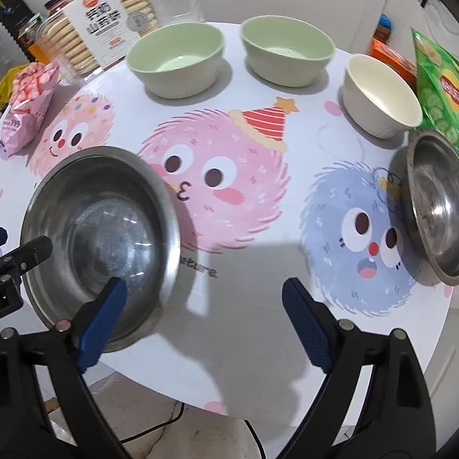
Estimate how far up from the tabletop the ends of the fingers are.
6.7 cm
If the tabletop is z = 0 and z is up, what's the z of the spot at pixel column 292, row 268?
0.0 cm
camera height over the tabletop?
20.0 cm
